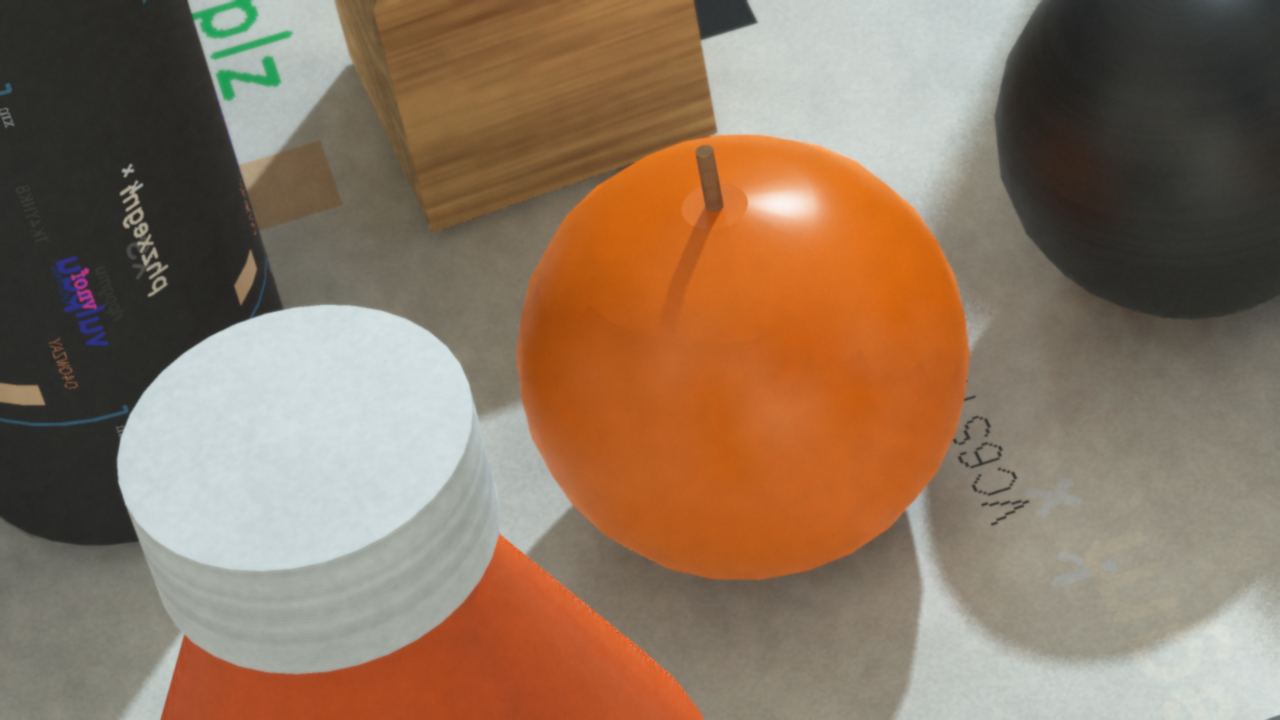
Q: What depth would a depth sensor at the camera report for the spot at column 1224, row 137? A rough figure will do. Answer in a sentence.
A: The camera is separated from the spot at column 1224, row 137 by 0.51 m.
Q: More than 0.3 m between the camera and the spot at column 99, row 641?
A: yes
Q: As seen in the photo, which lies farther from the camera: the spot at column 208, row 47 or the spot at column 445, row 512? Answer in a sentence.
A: Depth comparison of the spot at column 208, row 47 and the spot at column 445, row 512: the farther is the spot at column 208, row 47.
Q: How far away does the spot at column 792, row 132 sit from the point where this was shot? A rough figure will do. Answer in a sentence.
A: The distance from the camera to the spot at column 792, row 132 comes out to 0.59 m.
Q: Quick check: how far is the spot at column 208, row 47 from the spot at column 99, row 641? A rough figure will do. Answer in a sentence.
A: A string stretched from the spot at column 208, row 47 to the spot at column 99, row 641 would measure 0.13 m.
